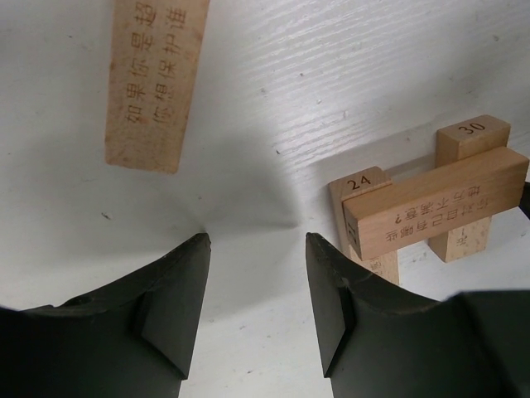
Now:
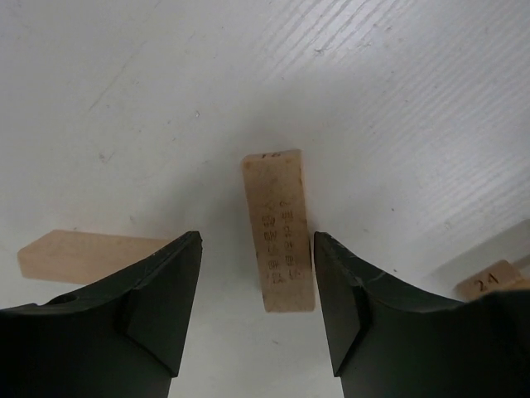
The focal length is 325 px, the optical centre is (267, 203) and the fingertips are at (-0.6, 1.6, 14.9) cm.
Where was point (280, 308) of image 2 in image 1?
[127, 162]
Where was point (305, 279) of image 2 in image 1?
[175, 126]
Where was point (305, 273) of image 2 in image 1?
[178, 117]
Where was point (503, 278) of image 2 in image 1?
[375, 180]
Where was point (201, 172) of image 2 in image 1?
out of view
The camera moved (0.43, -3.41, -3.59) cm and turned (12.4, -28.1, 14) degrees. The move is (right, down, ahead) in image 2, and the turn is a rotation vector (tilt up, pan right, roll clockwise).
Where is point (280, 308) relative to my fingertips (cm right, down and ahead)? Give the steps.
Match in image 1: (127, 162)
Lens distortion: small
Corrected for the turn = (127, 162) rotated by (-12.4, 28.1, -14) degrees = (296, 247)
Disparity in y = 247 - 308 = -61 px
Pixels from centre = 247 - 203 = 44 px
Depth = (focal length × move down - pixels from centre × move ahead) / disparity = (325 × (-3.41) - 44 × (-3.59)) / (-61) = (-1108.25 - (-157.96)) / (-61) = -950.29 / (-61) = 15.6 cm
Right of the camera = (x - centre x) × depth / focal length = (280 - 267) × 15.6 / 325 = 0.6 cm
Down from the camera = (y - centre y) × depth / focal length = (308 - 203) × 15.6 / 325 = 5.0 cm
From the fingertips = (right, down, depth) - fingertips = (0.6, 5.0, 15.6) - (-0.6, 1.6, 14.9) = (1.2, 3.4, 0.7) cm
Is that point where the fingertips would close? no
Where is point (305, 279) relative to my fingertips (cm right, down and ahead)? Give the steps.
Match in image 1: (175, 126)
Lens distortion: small
Corrected for the turn = (175, 126) rotated by (-12.4, 28.1, -14) degrees = (330, 203)
Disparity in y = 203 - 279 = -76 px
Pixels from centre = 203 - 203 = 0 px
Depth = (focal length × move down - pixels from centre × move ahead) / disparity = (325 × (-3.41) - 0 × (-3.59)) / (-76) = (-1108.25 - 0) / (-76) = -1108.25 / (-76) = 14.6 cm
Right of the camera = (x - centre x) × depth / focal length = (305 - 267) × 14.6 / 325 = 1.7 cm
Down from the camera = (y - centre y) × depth / focal length = (279 - 203) × 14.6 / 325 = 3.4 cm
From the fingertips = (right, down, depth) - fingertips = (1.7, 3.4, 14.6) - (-0.6, 1.6, 14.9) = (2.3, 1.8, -0.3) cm
Is that point where the fingertips would close? maybe
